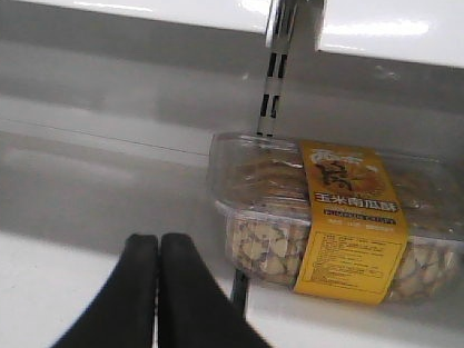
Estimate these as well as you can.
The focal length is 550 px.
Q: Would the yellow label located at x=359, y=231 make it through a 40 millimeters-wide passage?
A: no
Q: what is distance of the yellow label located at x=359, y=231 to the camera
Report lengths in millimetres. Just the number.
A: 434
